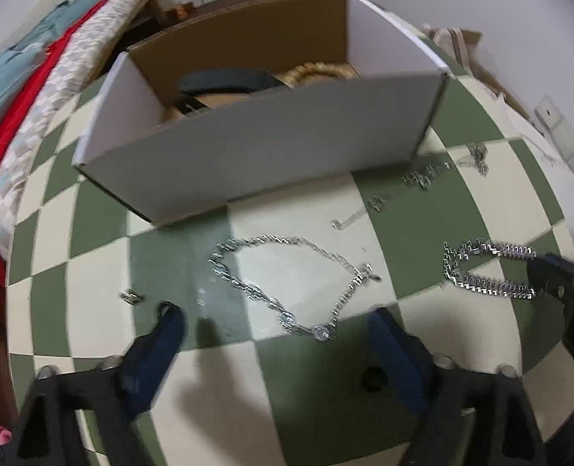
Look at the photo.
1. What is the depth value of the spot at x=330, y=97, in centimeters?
Close to 9.3 centimeters.
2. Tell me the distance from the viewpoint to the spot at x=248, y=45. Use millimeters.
That's 160 millimeters.
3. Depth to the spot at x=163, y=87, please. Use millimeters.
That's 174 millimeters.
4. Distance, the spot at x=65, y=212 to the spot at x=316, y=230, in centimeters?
Around 22.8 centimeters.
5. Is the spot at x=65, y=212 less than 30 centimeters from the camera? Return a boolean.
True
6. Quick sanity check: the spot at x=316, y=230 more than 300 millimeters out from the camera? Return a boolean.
False
